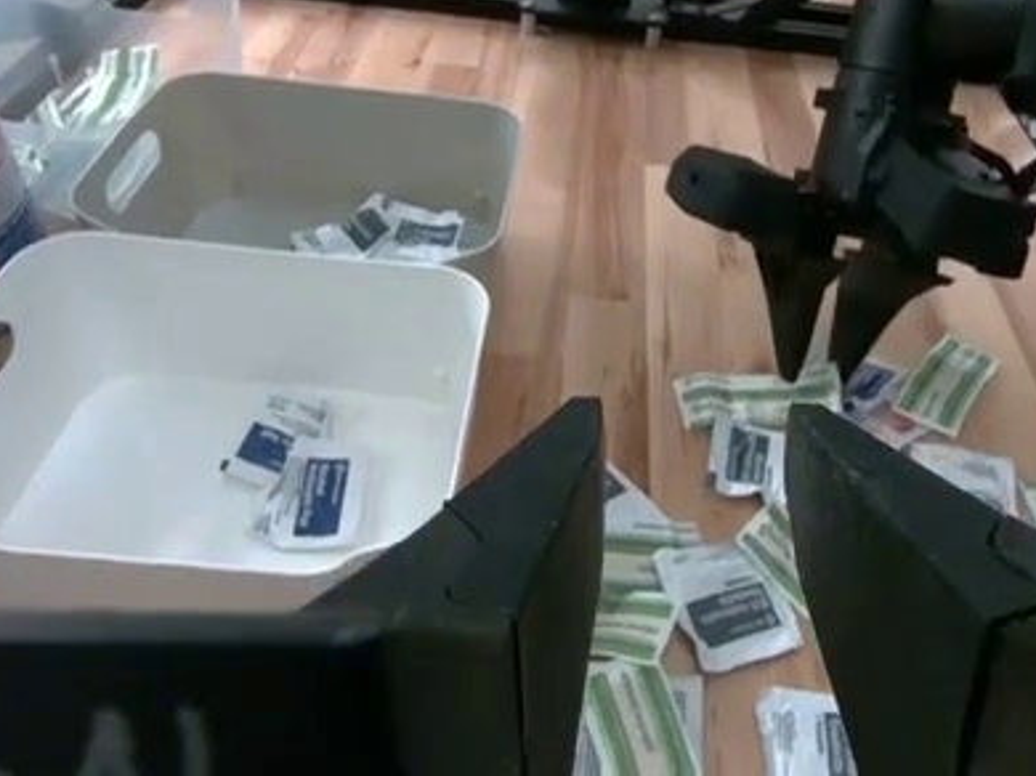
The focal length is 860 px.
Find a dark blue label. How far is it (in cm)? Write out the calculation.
Position in the image: (325, 471)
Edge pixels: (315, 535), (327, 459)
Span in the image = √((327 - 315)² + (535 - 459)²) = 77 px
Real span ≈ 3.3 cm
Depth = focal length × real span / span in the image = 860 × 3.3 / 77 = 36.9 cm
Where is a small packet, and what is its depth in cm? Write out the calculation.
Position in the image: (734, 612)
Edge pixels: (705, 546), (755, 661)
Span in the image = √((755 - 705)² + (661 - 546)²) = 125 px
Real span ≈ 5.0 cm
Depth = focal length × real span / span in the image = 860 × 5.0 / 125 = 34.4 cm
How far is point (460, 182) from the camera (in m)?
0.499
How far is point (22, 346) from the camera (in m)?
0.346
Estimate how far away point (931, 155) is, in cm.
37.3
